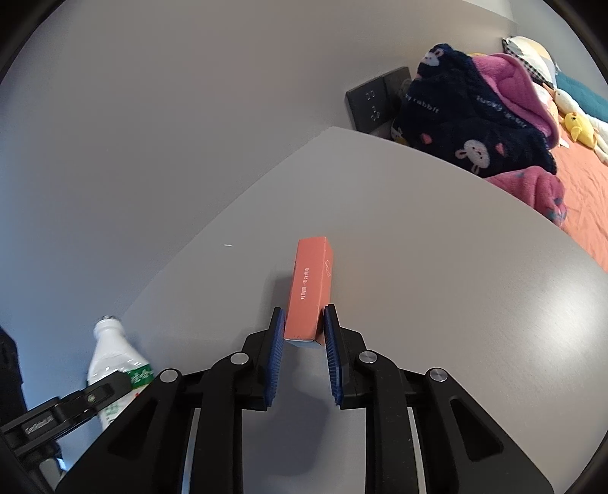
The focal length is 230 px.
depth to the spot at pixel column 252, row 209: 26 centimetres
depth to the spot at pixel column 314, row 185: 24 centimetres
depth to the spot at pixel column 385, row 316: 14 centimetres
depth to the spot at pixel column 213, row 124: 21 centimetres
depth to the spot at pixel column 448, row 238: 15 centimetres
depth to the spot at pixel column 365, row 313: 15 centimetres
